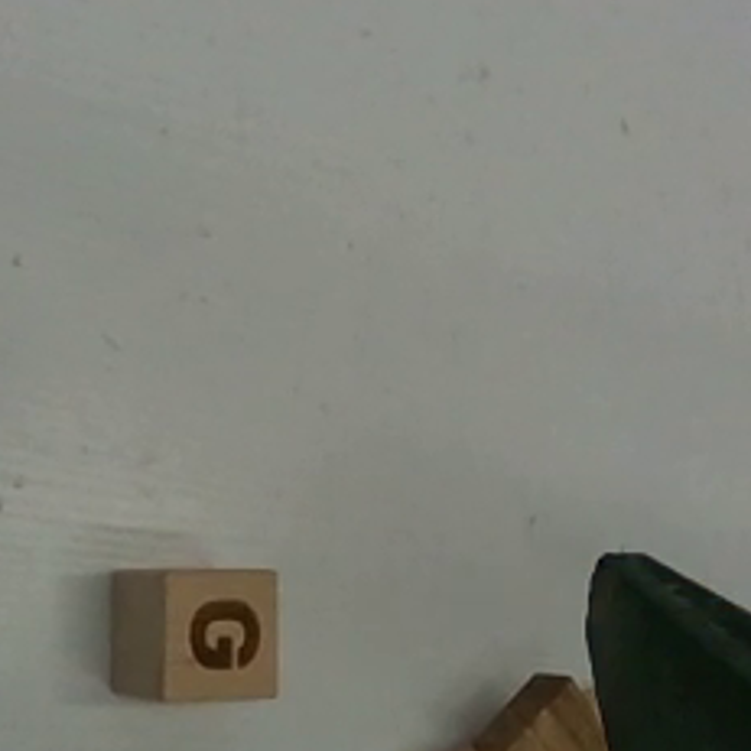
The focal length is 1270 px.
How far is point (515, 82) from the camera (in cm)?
39.3
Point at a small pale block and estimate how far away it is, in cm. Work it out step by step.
Position in the image: (196, 632)
Opposite edges: (112, 635), (277, 635)
Apparent size = 277 − 112 = 165 px
Physical size ≈ 3.9 cm
Distance = focal length × physical size ÷ apparent size = 1270 × 3.9 ÷ 165 = 30.0 cm
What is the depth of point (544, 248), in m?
0.392
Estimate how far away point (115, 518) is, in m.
0.309
